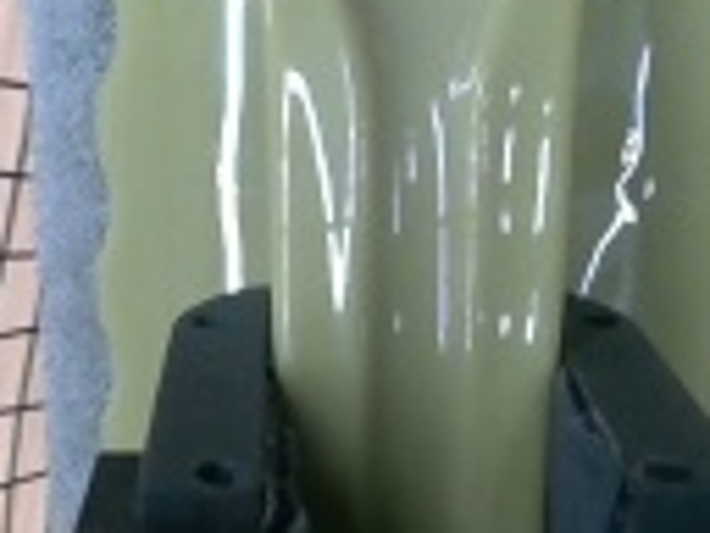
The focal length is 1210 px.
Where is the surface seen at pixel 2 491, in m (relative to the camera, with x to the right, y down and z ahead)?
(-0.078, 0.049, 0.258)

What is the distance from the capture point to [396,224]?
0.088m

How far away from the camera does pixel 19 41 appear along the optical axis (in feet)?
0.829

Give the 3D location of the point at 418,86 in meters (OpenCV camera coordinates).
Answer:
(0.004, -0.013, 0.088)

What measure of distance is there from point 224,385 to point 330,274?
1.1 centimetres

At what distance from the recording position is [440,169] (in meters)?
0.088

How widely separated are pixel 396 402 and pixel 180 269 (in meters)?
0.029

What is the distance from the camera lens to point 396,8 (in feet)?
0.291

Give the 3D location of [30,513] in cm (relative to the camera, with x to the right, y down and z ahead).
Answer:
(-7.1, 5.4, 25.6)

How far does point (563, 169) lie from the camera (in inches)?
3.46

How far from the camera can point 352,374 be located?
8.9 centimetres

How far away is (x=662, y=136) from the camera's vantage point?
0.099m

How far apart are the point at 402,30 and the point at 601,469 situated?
3.4 centimetres

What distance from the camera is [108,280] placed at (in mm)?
117

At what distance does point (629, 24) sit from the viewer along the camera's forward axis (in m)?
0.097

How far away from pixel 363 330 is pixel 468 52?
2.1 cm

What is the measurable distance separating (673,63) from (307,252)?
3.4 centimetres

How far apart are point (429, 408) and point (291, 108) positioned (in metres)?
0.024
